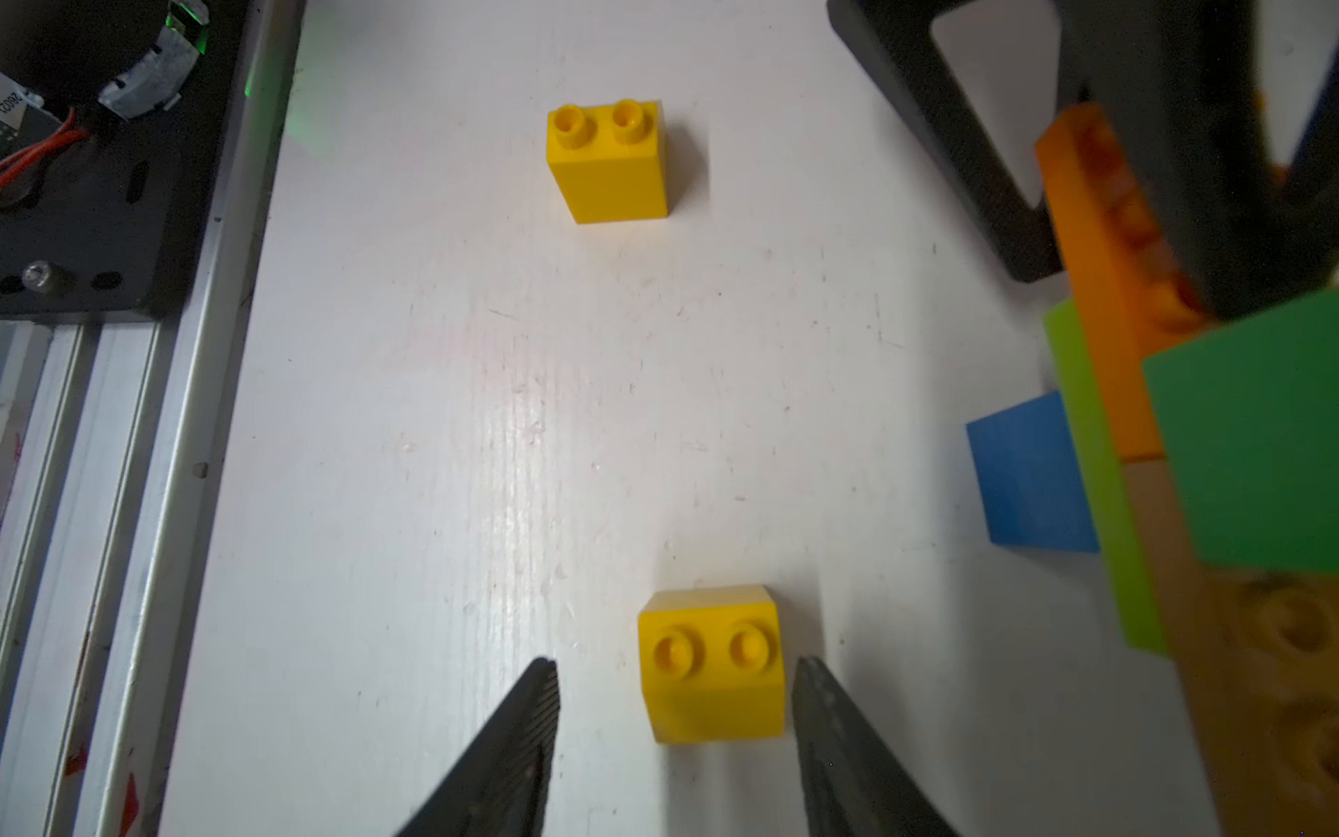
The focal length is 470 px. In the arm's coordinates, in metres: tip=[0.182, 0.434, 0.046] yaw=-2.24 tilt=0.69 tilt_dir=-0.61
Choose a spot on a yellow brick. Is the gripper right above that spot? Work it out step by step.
Yellow brick: at (708, 635)
Spot straight below the gripper: (675, 672)
Offset right in the image ~ 0.007 m
Offset up in the image ~ 0.007 m
Image right, in the arm's axes = (cos(yaw), sin(yaw)) = (cos(-2.24), sin(-2.24)) = (-0.620, -0.784)
Image up, in the arm's axes = (-sin(yaw), cos(yaw)) = (0.784, -0.620)
Move = offset right * image right + offset up * image up = 0.007 * (-0.620, -0.784) + 0.007 * (0.784, -0.620) = (0.001, -0.010) m
Goal = tip + move = (0.182, 0.434) + (0.001, -0.010) = (0.183, 0.424) m
Length of the move = sqrt(0.001**2 + (-0.010)**2) = 0.010 m
Lined up (within 0.02 m)? 0.010 < 0.02, so yes
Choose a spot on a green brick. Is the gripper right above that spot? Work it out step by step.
Green brick: at (1211, 390)
Spot straight below the gripper: (675, 672)
Offset right in the image ~ 0.081 m
Offset up in the image ~ 0.047 m
Image right, in the arm's axes = (cos(yaw), sin(yaw)) = (cos(-2.24), sin(-2.24)) = (-0.620, -0.784)
Image up, in the arm's axes = (-sin(yaw), cos(yaw)) = (0.784, -0.620)
Move = offset right * image right + offset up * image up = 0.081 * (-0.620, -0.784) + 0.047 * (0.784, -0.620) = (-0.013, -0.093) m
Goal = tip + move = (0.182, 0.434) + (-0.013, -0.093) = (0.169, 0.341) m
Length of the move = sqrt((-0.013)**2 + (-0.093)**2) = 0.094 m
Lined up (within 0.02 m)? 0.094 >= 0.02, so no
